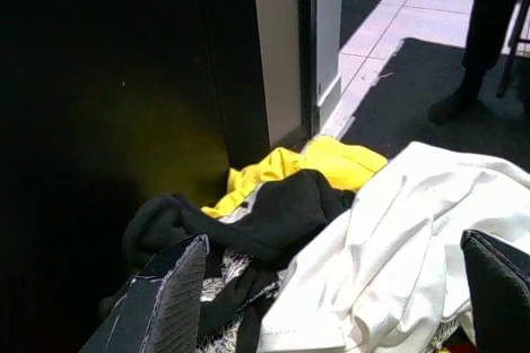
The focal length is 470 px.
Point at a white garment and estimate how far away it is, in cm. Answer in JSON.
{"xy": [376, 286], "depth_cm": 26.8}
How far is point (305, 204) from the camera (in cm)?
30.1
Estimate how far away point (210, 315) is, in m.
0.29
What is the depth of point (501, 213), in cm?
29.6
